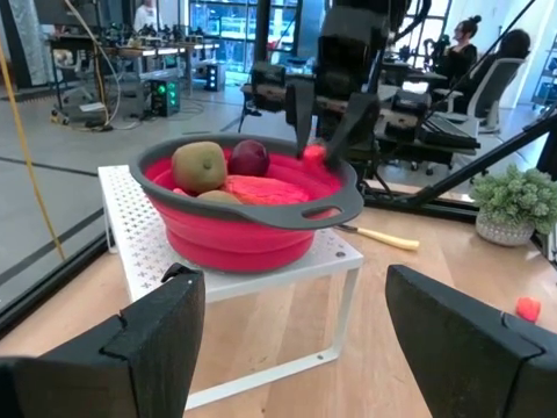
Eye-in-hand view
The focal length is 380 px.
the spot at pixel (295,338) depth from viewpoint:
45 centimeters.
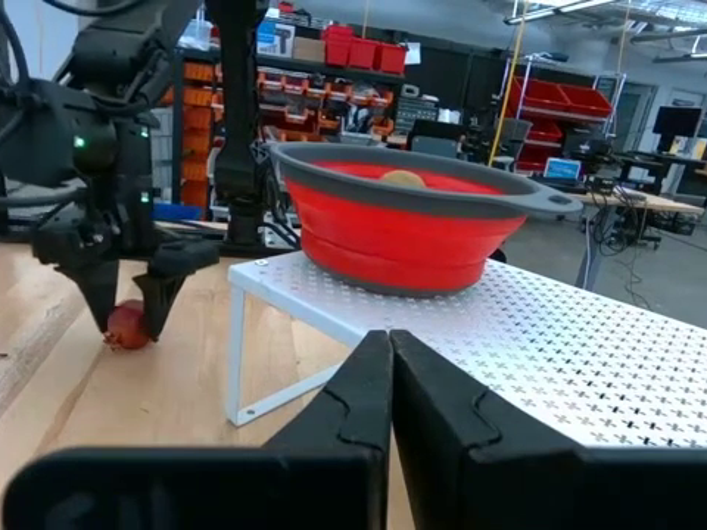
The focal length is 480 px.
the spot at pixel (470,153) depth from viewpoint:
302 centimeters.
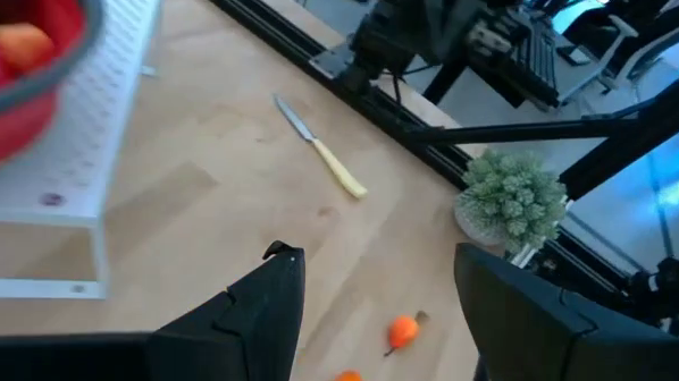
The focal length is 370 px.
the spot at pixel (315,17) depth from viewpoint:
75 centimeters.
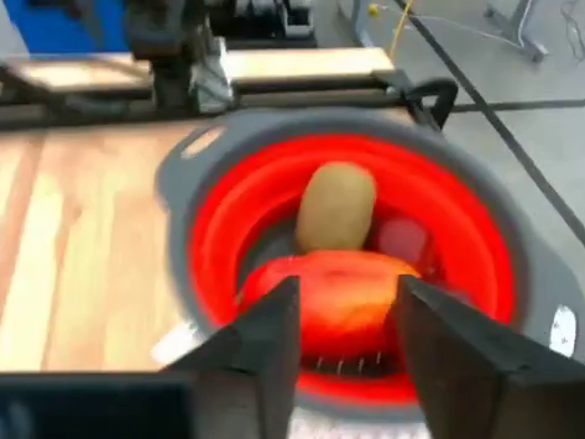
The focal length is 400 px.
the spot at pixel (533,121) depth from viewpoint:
211 centimeters.
